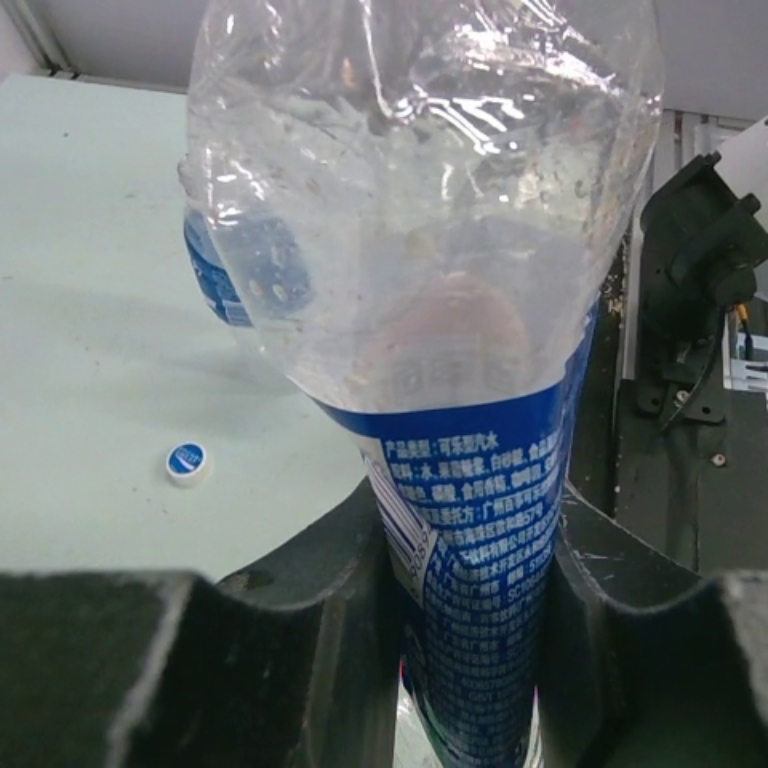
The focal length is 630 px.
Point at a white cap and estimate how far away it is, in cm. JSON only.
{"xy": [188, 464], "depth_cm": 45.8}
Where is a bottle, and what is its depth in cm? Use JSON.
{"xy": [450, 151], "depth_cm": 7.8}
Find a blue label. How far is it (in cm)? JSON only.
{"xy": [464, 479], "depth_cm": 7.9}
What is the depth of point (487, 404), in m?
0.076
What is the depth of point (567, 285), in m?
0.080
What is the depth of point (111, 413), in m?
0.492
